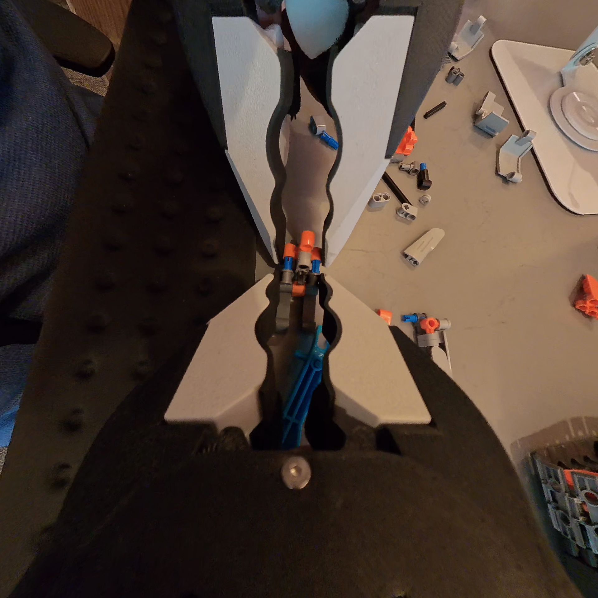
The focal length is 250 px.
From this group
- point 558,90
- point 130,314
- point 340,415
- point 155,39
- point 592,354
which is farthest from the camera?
point 558,90

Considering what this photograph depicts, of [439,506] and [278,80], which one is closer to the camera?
[439,506]

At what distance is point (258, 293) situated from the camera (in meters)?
0.111

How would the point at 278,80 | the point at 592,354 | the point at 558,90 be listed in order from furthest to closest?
the point at 558,90 → the point at 592,354 → the point at 278,80

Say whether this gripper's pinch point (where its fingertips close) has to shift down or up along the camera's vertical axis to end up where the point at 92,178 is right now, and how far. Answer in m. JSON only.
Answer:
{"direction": "up", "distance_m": 0.052}

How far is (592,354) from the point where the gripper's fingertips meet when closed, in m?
0.253

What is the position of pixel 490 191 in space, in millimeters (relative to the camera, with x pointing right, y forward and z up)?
(175, 230, 99)

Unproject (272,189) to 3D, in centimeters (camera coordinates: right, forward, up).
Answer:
(-1.2, 12.0, 5.2)

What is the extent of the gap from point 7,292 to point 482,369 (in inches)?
11.97

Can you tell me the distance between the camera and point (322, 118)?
20.2 cm

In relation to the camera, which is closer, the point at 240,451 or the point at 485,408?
the point at 240,451

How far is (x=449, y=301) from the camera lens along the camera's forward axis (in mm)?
191

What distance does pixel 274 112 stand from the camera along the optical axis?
10.2 centimetres

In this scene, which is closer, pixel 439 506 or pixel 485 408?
pixel 439 506

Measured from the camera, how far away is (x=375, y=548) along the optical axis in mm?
41

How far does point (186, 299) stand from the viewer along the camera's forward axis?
13.3cm

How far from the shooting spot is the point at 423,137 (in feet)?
0.755

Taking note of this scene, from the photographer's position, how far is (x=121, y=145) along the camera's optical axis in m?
0.147

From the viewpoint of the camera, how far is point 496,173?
9.36 inches

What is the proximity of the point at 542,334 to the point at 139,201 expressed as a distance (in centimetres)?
30.2

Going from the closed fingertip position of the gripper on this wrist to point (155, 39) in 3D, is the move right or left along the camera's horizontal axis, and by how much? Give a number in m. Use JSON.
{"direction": "left", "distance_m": 0.097}

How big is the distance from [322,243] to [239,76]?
7.7cm

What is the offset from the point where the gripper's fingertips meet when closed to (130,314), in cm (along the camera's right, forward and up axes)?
(-8.5, -2.7, -2.2)

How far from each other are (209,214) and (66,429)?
0.404ft

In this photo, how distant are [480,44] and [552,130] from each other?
0.129 m

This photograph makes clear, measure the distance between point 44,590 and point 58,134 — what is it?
0.724ft

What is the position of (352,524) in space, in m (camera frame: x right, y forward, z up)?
(0.009, 0.043, -0.038)
